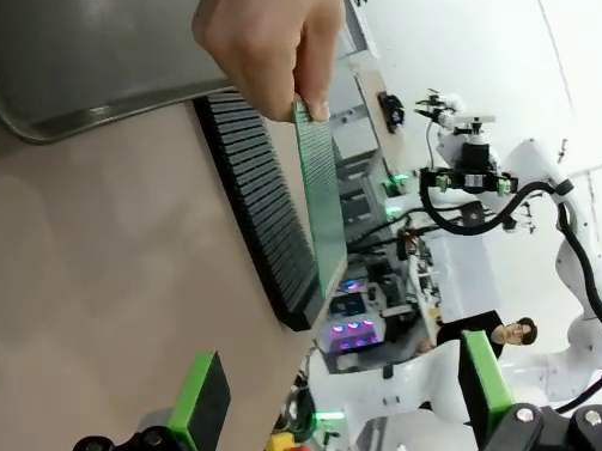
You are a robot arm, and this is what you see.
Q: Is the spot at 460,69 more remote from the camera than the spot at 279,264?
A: yes
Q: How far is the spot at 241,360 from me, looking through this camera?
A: The depth of the spot at 241,360 is 54 cm.
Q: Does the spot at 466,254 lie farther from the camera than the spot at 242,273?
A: yes
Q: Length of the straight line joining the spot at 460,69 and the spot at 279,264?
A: The vector from the spot at 460,69 to the spot at 279,264 has a length of 371 cm.
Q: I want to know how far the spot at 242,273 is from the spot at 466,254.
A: The spot at 466,254 lies at a distance from the spot at 242,273 of about 215 cm.
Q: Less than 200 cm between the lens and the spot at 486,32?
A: no
